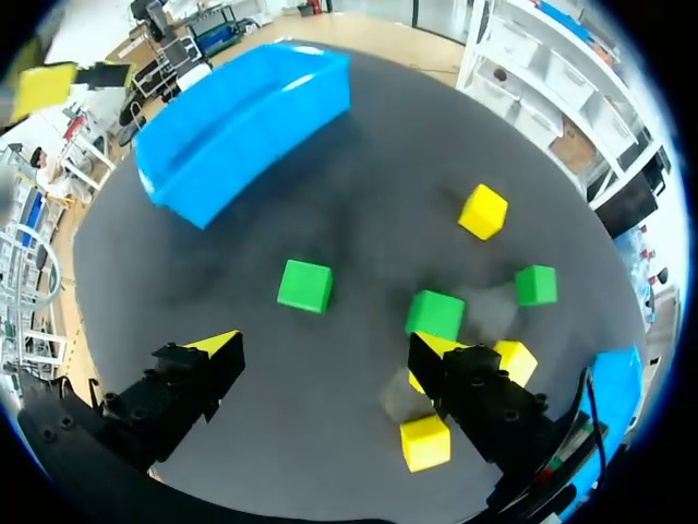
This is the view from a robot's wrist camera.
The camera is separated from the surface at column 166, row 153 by 231 mm.
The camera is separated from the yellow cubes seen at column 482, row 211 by 152 mm.
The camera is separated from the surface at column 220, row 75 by 212 mm.
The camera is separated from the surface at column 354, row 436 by 135 mm.
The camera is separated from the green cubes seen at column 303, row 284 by 149 mm.
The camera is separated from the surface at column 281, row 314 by 172 mm.
